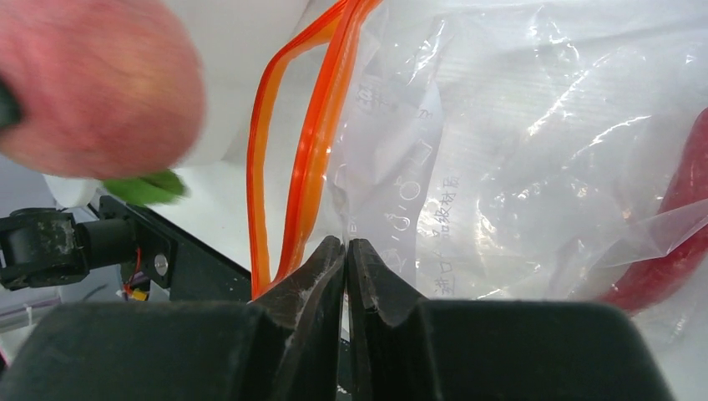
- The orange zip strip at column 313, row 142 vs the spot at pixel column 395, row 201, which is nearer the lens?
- the orange zip strip at column 313, row 142
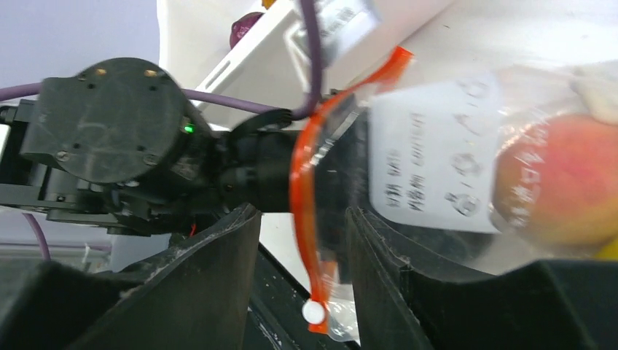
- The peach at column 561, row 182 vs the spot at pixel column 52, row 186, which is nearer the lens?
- the peach at column 561, row 182
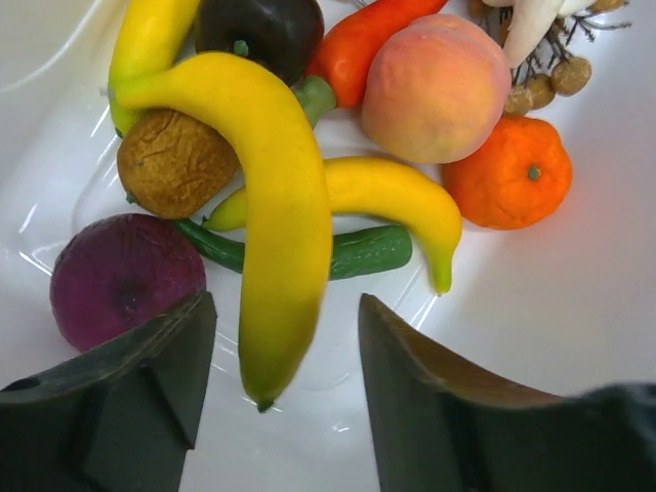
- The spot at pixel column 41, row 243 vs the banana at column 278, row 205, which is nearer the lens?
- the banana at column 278, row 205
